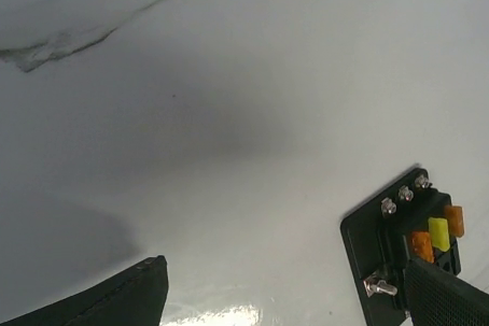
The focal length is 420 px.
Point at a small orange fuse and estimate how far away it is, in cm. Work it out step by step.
Position in the image: (453, 212)
Endpoints: (453, 206), (456, 236)
Apparent size = √((456 − 453)² + (236 − 206)²) = 30 px
Real size ≈ 1.7 cm
Distance from the camera = focal length × real size / apparent size = 420 × 1.7 / 30 = 23.8 cm
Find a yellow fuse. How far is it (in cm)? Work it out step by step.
Position in the image: (437, 225)
Endpoints: (437, 219), (441, 250)
Apparent size = √((441 − 437)² + (250 − 219)²) = 31 px
Real size ≈ 1.8 cm
Distance from the camera = focal length × real size / apparent size = 420 × 1.8 / 31 = 24.4 cm
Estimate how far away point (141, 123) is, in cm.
14.9
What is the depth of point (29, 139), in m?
0.129
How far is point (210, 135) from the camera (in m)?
0.165
